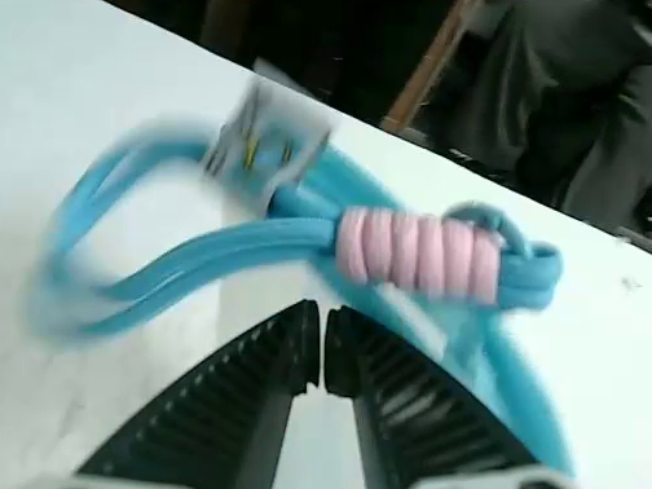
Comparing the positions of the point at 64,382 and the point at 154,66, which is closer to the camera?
the point at 64,382

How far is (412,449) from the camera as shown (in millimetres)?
89

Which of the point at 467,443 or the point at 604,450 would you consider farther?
the point at 604,450

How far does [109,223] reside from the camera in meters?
0.379

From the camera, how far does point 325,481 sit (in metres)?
0.318

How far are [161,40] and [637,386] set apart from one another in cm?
47.5

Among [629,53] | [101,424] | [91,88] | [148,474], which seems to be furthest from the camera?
[629,53]

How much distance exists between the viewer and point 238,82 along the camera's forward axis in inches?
19.98

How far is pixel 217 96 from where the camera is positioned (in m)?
0.487

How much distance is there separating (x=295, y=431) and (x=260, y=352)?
0.223 meters

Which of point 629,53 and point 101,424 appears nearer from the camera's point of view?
point 101,424

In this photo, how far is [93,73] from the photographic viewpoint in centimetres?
45.8

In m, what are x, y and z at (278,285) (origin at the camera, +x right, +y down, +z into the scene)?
(-0.031, 0.027, 0.389)

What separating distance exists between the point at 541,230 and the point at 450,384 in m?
0.442

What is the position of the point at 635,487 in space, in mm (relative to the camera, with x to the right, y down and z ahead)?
(202, 158, 375)

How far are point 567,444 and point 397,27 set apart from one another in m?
0.796

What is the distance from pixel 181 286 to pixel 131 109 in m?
0.299

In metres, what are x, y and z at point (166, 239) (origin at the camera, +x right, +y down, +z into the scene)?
(-0.103, -0.003, 0.383)

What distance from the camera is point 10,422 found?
291 mm

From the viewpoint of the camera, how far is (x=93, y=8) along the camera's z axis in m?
0.509

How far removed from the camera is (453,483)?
80 millimetres

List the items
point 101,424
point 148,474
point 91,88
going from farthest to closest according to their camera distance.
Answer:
point 91,88, point 101,424, point 148,474

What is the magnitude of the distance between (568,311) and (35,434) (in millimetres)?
374
